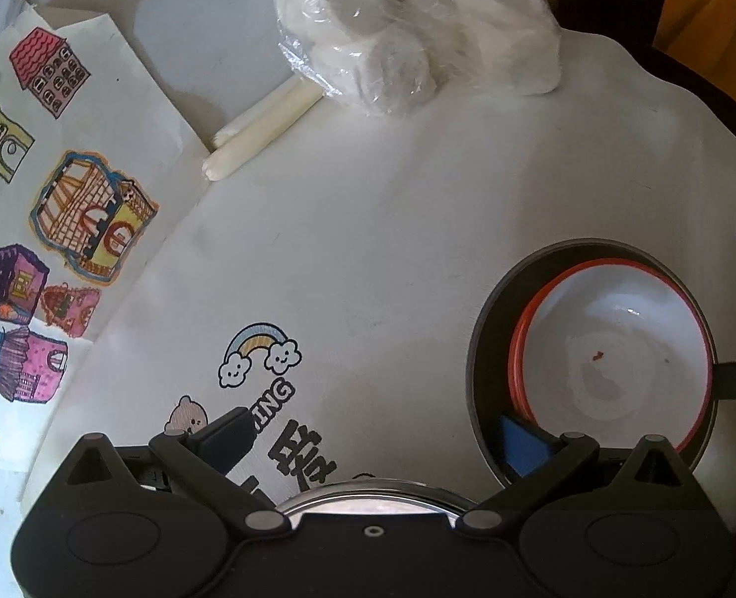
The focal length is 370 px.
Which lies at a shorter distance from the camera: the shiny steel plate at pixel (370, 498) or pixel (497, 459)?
Pixel (497, 459)

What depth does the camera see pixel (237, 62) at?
~23.9 cm

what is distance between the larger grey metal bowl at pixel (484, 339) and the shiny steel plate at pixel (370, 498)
~8.8 cm

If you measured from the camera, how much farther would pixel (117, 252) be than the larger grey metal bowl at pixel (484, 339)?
~10.4 cm

